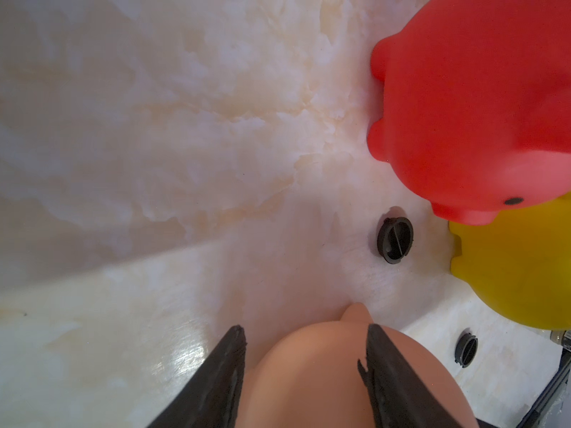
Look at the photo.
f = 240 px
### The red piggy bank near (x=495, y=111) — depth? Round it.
9 centimeters.

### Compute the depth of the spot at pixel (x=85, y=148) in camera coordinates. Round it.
10 centimeters.

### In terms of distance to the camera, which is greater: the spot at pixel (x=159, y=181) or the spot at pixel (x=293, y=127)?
The spot at pixel (x=293, y=127).

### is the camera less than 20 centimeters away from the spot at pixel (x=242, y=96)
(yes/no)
Yes.

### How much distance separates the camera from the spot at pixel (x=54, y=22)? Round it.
9 centimeters.

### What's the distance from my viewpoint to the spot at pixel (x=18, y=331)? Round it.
10 centimeters.

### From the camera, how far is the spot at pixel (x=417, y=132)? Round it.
12 centimeters.

